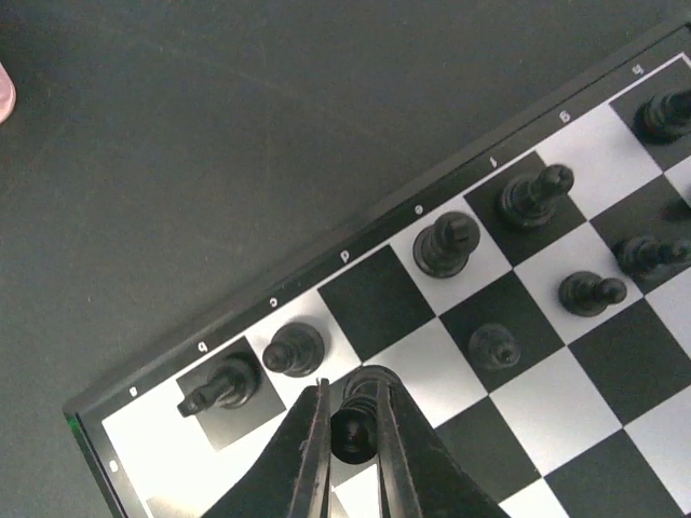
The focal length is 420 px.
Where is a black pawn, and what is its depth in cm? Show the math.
Location: (586, 294)
Edge pixels: (586, 316), (596, 274)
Span in the image = sqrt((596 - 586)**2 + (316 - 274)**2) = 43 px
Physical span ~ 1.4 cm
Depth = focal length * physical span / span in the image = 420 * 1.4 / 43 = 13.7 cm
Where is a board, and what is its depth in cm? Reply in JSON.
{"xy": [577, 432], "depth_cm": 14.0}
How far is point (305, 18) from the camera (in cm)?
18.5
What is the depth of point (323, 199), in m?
0.175
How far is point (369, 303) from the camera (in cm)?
15.2
